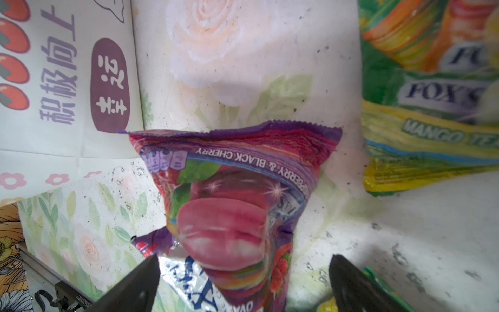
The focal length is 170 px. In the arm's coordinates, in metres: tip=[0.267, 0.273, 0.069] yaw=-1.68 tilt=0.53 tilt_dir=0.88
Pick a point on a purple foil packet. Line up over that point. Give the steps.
Purple foil packet: at (229, 202)
Spot straight below the gripper: (242, 265)
Gap right in the image ≈ -0.004 m
Gap up in the image ≈ 0.036 m
Image right, in the arm's axes = (cos(yaw), sin(yaw)) = (cos(-1.68), sin(-1.68)) = (-0.109, -0.994)
Image up, in the arm's axes = (-sin(yaw), cos(yaw)) = (0.994, -0.109)
Move = gap right · image right + gap up · image up = -0.004 · (-0.109, -0.994) + 0.036 · (0.994, -0.109) = (0.036, 0.000) m
Target = tip + move = (0.267, 0.273) + (0.036, 0.000) = (0.303, 0.273) m
Distance to move = √(0.036² + 0.000²) = 0.036 m
Lined up before the move (within 0.02 m)? 0.036 ≥ 0.02, so no
